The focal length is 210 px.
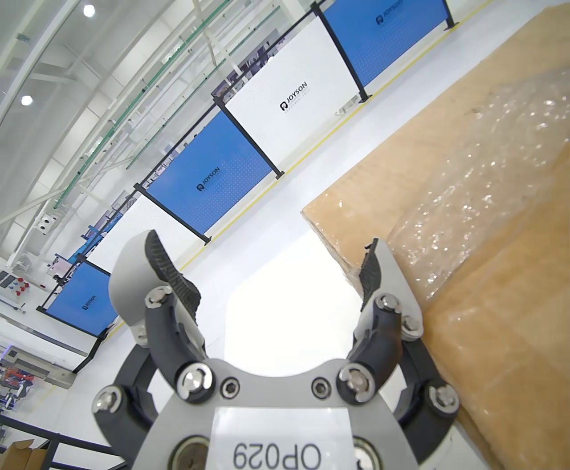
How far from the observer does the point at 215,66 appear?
22.565 feet

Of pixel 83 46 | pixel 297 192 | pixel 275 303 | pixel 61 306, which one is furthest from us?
pixel 83 46

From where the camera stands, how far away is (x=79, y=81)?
5.672 m

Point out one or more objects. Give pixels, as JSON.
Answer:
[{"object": "tape", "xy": [486, 177]}, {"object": "box", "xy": [480, 276]}]

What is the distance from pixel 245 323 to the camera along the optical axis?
391 millimetres

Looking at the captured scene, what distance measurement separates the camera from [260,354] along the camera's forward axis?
0.321 metres

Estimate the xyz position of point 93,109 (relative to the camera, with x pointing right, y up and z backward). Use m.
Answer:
(-5.795, 4.113, -6.277)

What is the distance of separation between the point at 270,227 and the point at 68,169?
25.335 feet

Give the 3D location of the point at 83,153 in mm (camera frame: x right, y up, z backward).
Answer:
(-5931, 2643, -6153)

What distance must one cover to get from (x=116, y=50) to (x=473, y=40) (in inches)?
334.16

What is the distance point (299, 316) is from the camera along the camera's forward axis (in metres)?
0.320

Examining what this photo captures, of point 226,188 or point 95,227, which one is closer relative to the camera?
point 226,188

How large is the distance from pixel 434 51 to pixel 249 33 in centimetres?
708.3

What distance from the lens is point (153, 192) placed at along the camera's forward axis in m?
2.742

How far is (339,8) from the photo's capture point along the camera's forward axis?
2.183 meters

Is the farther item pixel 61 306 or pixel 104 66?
pixel 104 66

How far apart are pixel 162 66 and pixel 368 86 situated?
682.1cm

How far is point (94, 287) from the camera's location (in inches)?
128.56
